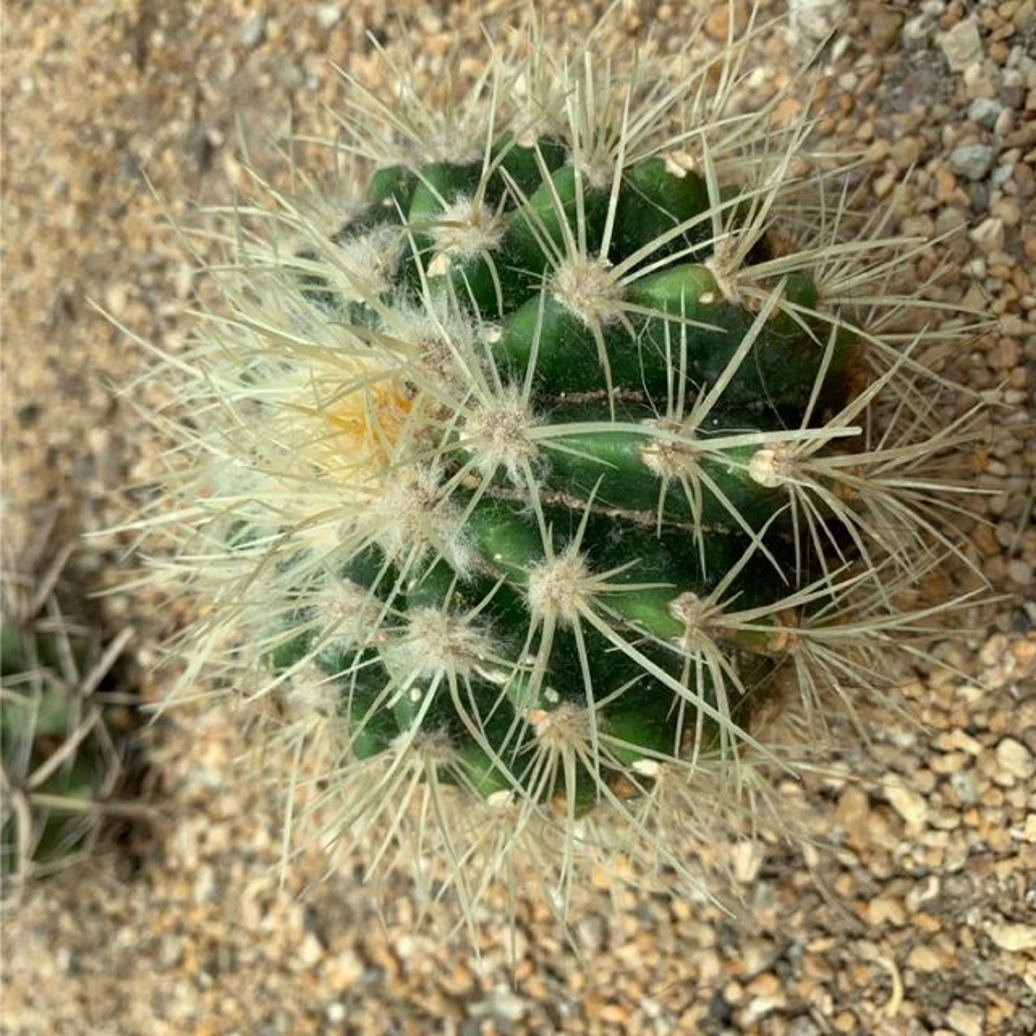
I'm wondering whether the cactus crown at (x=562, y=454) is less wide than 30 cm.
yes
